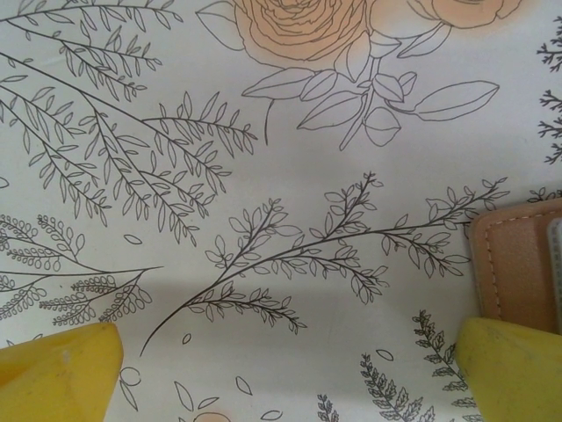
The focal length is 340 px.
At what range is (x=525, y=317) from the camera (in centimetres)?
8.7

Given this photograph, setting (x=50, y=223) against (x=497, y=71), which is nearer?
(x=497, y=71)

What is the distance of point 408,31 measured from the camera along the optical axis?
0.085 metres

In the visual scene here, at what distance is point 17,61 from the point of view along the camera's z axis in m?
0.099

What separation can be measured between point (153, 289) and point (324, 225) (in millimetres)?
55

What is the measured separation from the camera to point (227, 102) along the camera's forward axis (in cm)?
9.3

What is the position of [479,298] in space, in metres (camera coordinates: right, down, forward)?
(0.052, 0.023, 0.090)

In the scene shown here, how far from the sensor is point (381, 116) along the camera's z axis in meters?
0.088

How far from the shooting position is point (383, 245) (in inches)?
3.63

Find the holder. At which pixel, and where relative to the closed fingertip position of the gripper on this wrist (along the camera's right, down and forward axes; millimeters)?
(518,265), offset (57, -21, -8)

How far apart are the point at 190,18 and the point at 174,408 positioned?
11.5cm

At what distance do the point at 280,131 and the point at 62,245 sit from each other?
0.076 metres

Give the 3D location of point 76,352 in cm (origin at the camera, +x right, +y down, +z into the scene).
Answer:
(-4.6, 3.2, 7.6)

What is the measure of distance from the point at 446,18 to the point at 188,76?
2.68 inches

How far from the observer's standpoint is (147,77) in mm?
95

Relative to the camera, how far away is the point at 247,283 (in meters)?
0.098
